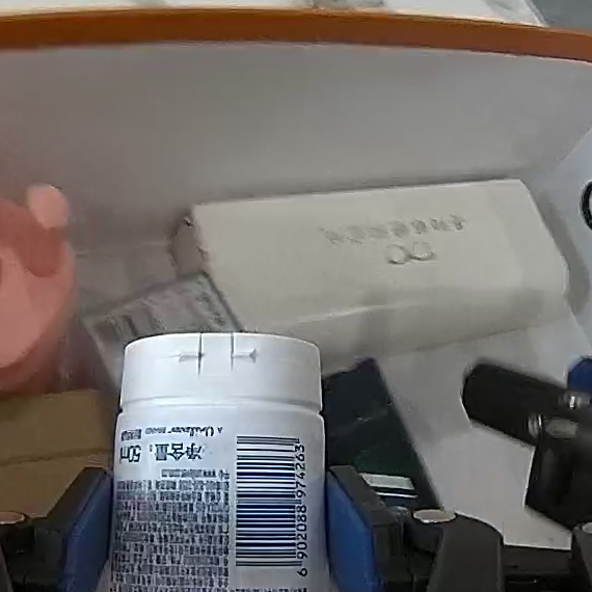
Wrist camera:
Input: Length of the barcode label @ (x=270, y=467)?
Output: around 1.0in
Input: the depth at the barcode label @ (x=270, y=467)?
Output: around 5.6in
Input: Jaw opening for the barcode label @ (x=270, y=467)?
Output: around 0.5in
